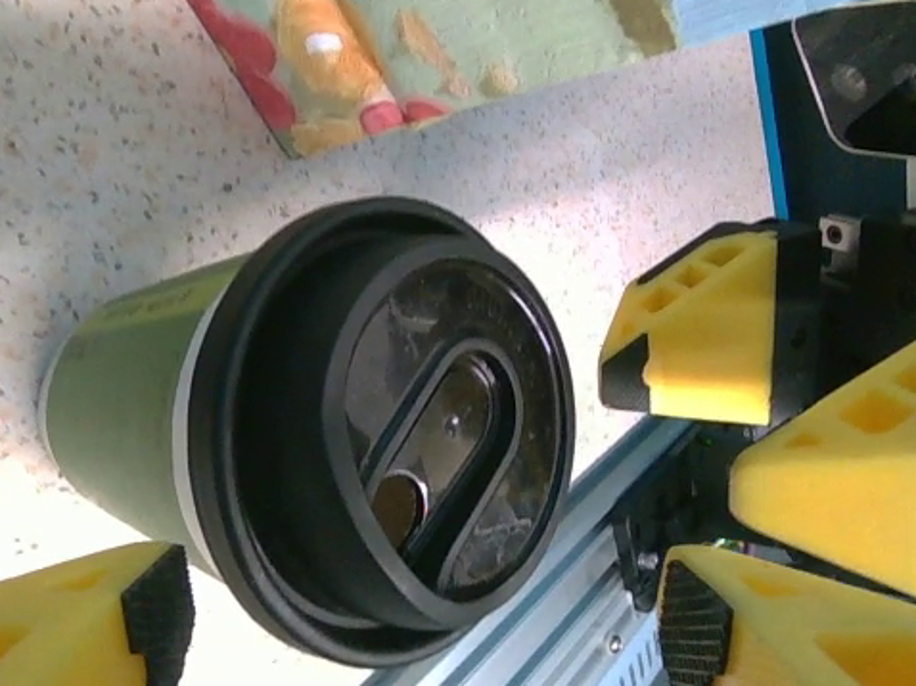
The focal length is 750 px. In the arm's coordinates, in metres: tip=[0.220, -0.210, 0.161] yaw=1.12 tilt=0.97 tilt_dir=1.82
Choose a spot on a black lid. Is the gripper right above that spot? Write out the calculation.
Black lid: pixel (395, 447)
Going straight down, the gripper lands at: (236, 534)
Error right in the picture ≈ 0.025 m
Error up in the picture ≈ 0.013 m
Picture right, in the arm's axes = (cos(yaw), sin(yaw)) = (cos(1.12), sin(1.12)) = (0.436, 0.900)
Picture up, in the arm's axes = (-sin(yaw), cos(yaw)) = (-0.900, 0.436)
Move = error right · picture right + error up · picture up = 0.025 · (0.436, 0.900) + 0.013 · (-0.900, 0.436) = (-0.001, 0.028) m
Goal = tip + move = (0.220, -0.210) + (-0.001, 0.028) = (0.219, -0.182) m
Distance to move = √((-0.001)² + 0.028²) = 0.028 m
Lined up (within 0.02 m)? 0.028 ≥ 0.02, so no
